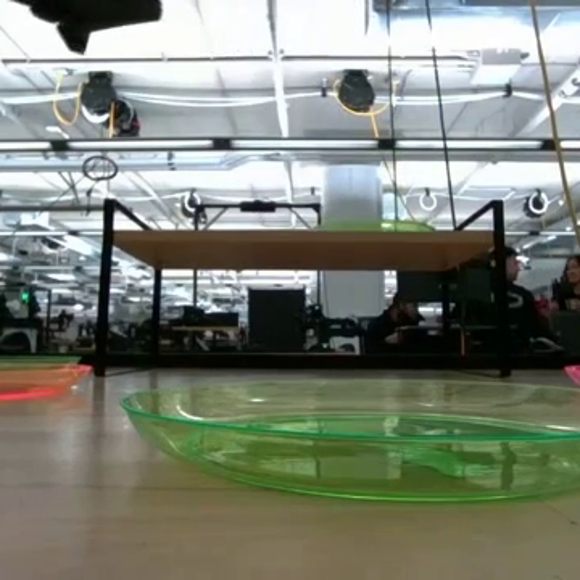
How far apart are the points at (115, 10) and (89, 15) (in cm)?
2.2
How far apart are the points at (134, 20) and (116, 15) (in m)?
0.015
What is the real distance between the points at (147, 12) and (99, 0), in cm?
4.4
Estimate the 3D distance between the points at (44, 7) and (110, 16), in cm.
5.6
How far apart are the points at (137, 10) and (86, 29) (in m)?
0.058
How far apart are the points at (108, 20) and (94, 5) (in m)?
0.026
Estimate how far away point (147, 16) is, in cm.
45.7
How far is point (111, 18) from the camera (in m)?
0.453
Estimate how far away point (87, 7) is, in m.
0.429
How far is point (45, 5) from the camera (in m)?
0.453
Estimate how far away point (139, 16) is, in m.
0.454
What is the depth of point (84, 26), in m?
0.460
